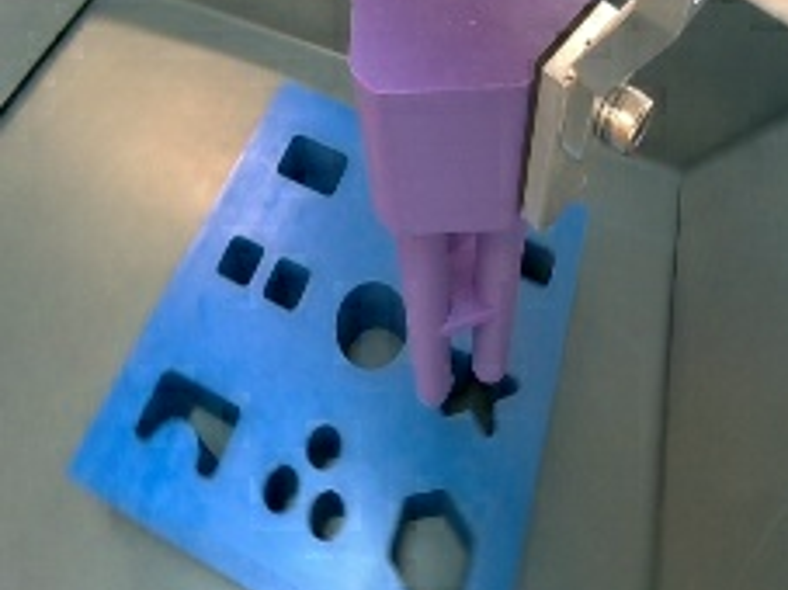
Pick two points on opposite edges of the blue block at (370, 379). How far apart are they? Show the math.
Real size ≈ 22.4 cm
Edge pixels: (177, 275), (537, 470)
Size in the image = √((537 − 177)² + (470 − 275)²) = 409 px
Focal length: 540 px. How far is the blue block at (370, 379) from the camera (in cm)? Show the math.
Distance = focal length × real size ÷ size in the image = 540 × 22.4 ÷ 409 = 29.6 cm
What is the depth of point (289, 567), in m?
0.26
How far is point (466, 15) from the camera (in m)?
0.12
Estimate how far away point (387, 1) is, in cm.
12.5
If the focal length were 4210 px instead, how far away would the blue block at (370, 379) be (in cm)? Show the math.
Distance = focal length × real size ÷ size in the image = 4210 × 22.4 ÷ 409 = 230.6 cm
